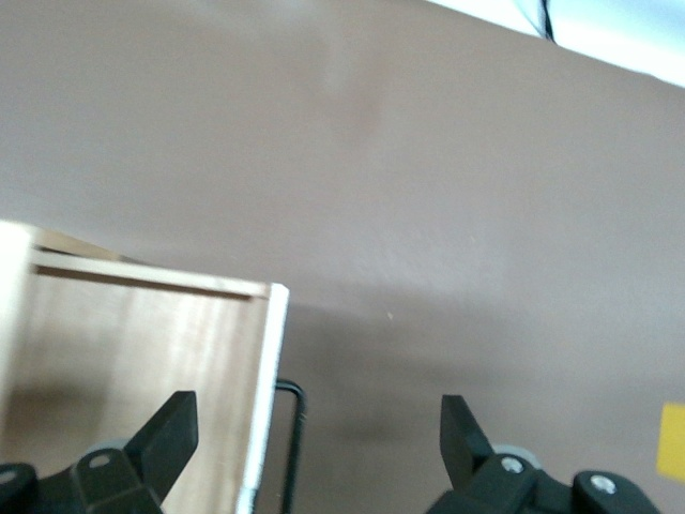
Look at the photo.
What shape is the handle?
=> a bar with a rounded bend
distance from camera to the surface at (343, 254) in metres?
=> 0.500
For this image, determine the depth of the surface at (315, 460). Answer in metres.
=> 0.472
What's the z-distance of the handle near (294, 442) from the camera in metres?
=> 0.463
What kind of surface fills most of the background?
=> a plain, slightly shiny grey-brown surface
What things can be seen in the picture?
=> wooden drawer, dark handle, yellow object, black gripper fingers
What distance is there between the surface at (258, 25) and the handle near (294, 442) in metres?
=> 0.491
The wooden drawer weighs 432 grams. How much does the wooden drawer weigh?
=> The wooden drawer weighs 432 grams.
